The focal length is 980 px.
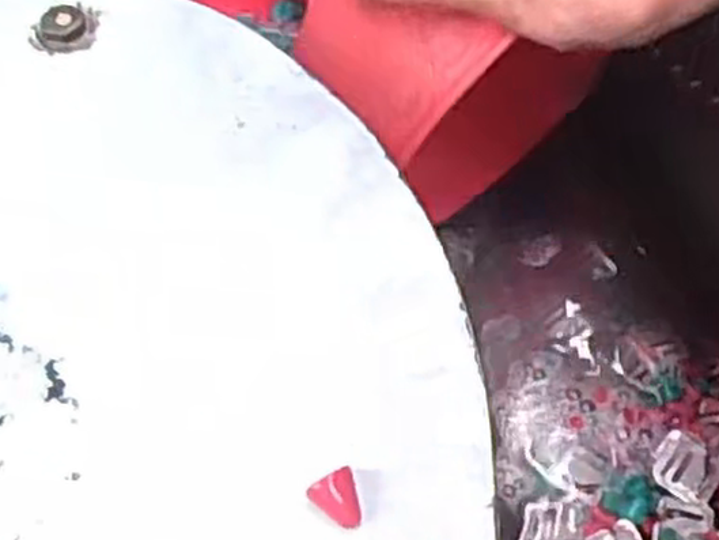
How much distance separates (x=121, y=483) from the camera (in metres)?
0.294

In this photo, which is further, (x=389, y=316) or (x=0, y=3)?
(x=0, y=3)

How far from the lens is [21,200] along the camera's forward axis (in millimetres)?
356

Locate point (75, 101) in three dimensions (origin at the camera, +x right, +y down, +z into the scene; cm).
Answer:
(-10.5, -6.3, 37.8)

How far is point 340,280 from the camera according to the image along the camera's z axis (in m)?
0.323

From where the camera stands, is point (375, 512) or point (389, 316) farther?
point (389, 316)

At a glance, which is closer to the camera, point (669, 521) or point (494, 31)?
point (494, 31)

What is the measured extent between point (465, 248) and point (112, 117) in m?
0.317

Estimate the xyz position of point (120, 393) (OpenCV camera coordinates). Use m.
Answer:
(-0.074, 0.038, 0.311)

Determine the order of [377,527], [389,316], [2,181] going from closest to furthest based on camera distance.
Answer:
[377,527]
[389,316]
[2,181]

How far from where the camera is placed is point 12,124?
0.375m

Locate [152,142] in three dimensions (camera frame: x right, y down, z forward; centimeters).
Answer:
(-7.5, -4.7, 36.6)

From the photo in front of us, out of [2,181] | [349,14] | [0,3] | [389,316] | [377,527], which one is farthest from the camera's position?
[349,14]

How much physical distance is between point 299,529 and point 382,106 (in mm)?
249

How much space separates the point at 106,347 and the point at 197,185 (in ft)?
0.226

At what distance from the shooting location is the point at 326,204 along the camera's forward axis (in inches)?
13.35

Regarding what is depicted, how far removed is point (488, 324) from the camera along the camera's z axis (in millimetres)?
614

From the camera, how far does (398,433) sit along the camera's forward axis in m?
0.293

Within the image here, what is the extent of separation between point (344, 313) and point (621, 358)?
1.031 feet

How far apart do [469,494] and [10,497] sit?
0.134m

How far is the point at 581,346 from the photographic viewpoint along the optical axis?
0.590 meters

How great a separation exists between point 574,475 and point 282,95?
0.291m

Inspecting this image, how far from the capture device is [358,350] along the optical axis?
30.8cm
